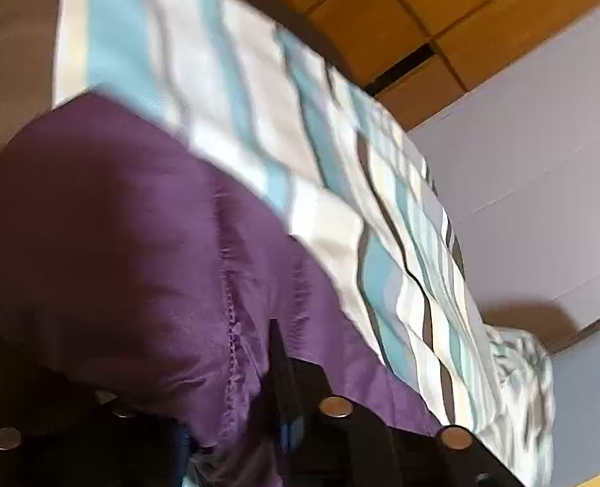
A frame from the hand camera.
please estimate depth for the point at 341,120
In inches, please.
approximately 16.0 in
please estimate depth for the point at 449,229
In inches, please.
approximately 21.9 in
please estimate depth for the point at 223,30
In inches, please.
approximately 12.0 in
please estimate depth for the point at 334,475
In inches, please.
approximately 2.7 in
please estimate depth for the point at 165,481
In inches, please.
approximately 2.4 in
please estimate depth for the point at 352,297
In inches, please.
approximately 11.0 in
